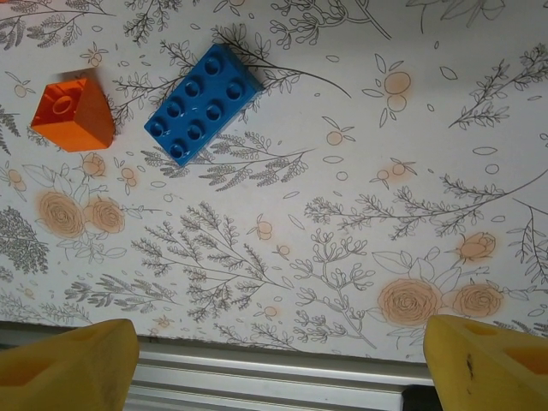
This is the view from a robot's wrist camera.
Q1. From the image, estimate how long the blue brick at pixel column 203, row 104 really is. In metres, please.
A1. 0.065 m

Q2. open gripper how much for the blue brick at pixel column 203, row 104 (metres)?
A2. 0.031 m

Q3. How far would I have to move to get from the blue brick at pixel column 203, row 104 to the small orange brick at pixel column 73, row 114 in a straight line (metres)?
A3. 0.076 m

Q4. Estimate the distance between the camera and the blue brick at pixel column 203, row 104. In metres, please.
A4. 0.177 m

